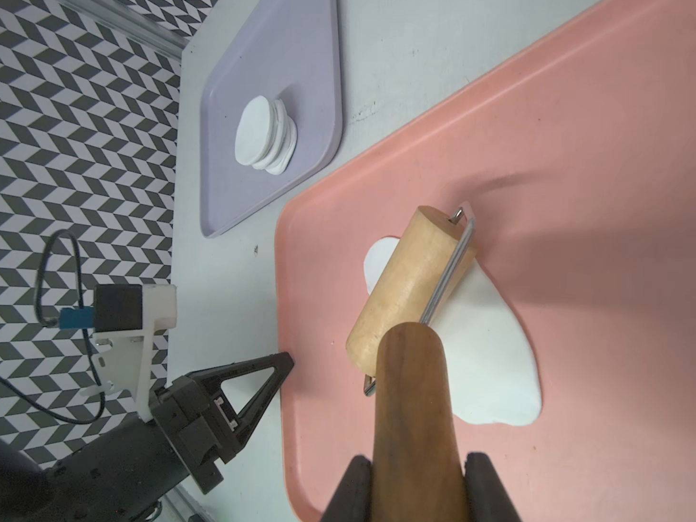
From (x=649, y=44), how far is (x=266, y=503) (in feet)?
1.45

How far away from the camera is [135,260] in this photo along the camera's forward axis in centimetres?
66.1

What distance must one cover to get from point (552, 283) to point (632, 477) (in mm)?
87

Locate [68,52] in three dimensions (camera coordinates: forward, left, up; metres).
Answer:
(0.625, 0.452, 0.319)

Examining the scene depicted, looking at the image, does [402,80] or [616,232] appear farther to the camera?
[402,80]

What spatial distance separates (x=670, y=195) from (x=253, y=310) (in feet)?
1.20

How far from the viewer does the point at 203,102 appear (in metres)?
0.54

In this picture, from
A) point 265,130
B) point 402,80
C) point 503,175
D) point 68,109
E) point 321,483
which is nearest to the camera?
point 503,175

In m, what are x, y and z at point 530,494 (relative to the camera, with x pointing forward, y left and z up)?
(0.148, -0.095, -0.114)

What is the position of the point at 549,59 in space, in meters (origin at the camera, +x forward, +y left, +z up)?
(0.161, -0.107, 0.100)

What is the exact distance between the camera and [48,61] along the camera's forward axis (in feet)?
2.00

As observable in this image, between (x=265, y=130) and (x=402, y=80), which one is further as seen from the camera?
(x=265, y=130)

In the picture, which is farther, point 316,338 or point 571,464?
point 316,338

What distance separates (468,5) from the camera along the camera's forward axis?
0.21 metres

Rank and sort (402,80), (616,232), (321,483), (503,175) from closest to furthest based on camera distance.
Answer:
(616,232), (503,175), (402,80), (321,483)

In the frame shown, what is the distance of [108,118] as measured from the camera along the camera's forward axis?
2.131ft

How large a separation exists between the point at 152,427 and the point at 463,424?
0.22m

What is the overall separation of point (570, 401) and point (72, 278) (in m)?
0.73

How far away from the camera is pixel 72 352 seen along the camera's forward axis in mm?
608

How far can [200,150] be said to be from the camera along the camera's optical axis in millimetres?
533

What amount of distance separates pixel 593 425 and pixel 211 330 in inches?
17.70

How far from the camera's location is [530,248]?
160 mm

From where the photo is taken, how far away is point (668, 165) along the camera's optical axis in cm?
12.1
